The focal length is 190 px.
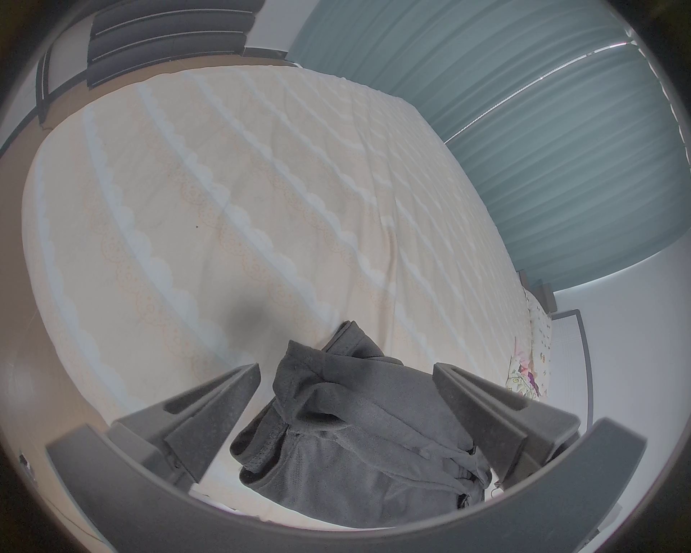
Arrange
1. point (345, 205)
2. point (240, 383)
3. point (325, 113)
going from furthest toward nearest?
point (325, 113) > point (345, 205) > point (240, 383)

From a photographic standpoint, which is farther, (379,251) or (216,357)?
(379,251)

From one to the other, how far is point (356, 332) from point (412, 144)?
579 mm

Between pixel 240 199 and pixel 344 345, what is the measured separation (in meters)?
0.16

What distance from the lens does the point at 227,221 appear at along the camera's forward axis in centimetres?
13.5

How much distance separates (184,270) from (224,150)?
0.13m

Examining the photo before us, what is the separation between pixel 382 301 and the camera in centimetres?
20.6

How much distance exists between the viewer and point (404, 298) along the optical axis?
229 mm

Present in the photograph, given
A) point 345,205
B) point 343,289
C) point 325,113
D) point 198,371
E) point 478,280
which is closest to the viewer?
point 198,371

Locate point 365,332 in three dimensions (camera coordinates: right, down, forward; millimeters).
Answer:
(22, 56, 182)

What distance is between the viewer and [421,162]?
0.45 meters

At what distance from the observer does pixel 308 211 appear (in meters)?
0.18

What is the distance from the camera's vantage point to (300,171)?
0.643 feet

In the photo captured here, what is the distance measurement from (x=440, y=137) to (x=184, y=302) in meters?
1.64

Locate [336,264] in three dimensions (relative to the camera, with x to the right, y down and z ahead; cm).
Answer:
(-0.8, -1.2, 18.5)

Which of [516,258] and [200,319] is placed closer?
[200,319]

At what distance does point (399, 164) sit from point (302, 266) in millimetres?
335

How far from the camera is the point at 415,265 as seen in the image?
10.40 inches

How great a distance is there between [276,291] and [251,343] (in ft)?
0.15

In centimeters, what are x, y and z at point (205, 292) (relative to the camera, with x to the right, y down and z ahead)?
(-9.8, 1.1, 11.3)

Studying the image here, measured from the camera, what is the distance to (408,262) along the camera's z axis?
0.840 ft

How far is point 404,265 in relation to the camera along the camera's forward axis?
0.25m

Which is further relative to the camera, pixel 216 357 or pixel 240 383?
pixel 216 357
